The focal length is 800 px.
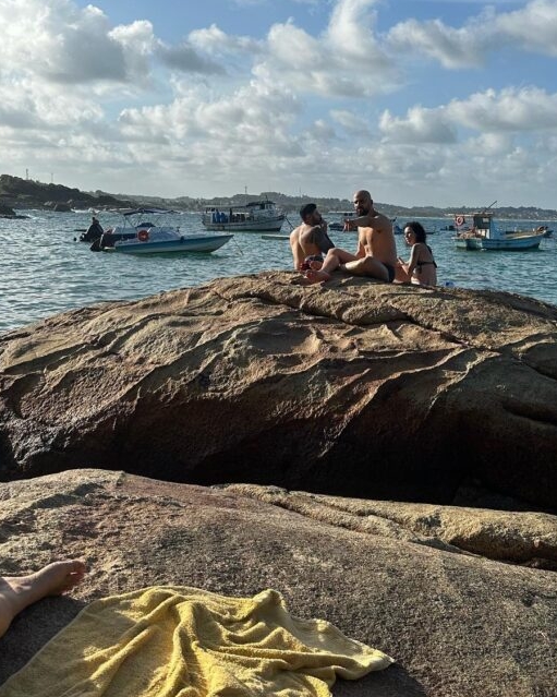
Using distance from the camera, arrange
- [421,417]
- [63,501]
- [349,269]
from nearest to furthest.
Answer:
[63,501] → [421,417] → [349,269]

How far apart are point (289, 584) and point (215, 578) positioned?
0.40 m

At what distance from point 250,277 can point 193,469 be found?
2.88 meters

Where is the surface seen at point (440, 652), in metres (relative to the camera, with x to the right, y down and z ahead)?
(0.78, 1.45, 3.99)

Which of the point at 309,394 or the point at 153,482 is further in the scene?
the point at 309,394

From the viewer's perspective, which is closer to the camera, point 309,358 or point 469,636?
point 469,636

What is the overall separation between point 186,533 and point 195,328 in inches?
162

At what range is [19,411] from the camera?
8785 mm

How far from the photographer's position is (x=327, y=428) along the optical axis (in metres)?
7.72

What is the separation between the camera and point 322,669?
12.0 ft

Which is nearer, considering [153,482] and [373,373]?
[153,482]

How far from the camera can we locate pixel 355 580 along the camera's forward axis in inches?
179

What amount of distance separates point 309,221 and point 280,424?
4045 millimetres

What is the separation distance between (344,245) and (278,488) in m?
63.4

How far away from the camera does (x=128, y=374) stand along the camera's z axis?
8.52 meters

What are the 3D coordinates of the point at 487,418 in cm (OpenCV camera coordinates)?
(193, 64, 744)

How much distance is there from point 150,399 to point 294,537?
3.52 meters

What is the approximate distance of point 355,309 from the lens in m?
8.83

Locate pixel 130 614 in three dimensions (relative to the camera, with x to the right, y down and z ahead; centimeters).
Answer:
(-70, 126, 399)

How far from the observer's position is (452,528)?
6.19 meters

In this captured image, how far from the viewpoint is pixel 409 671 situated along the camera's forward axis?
385cm

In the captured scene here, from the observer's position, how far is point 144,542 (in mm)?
4823

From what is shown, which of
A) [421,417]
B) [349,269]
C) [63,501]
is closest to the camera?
[63,501]
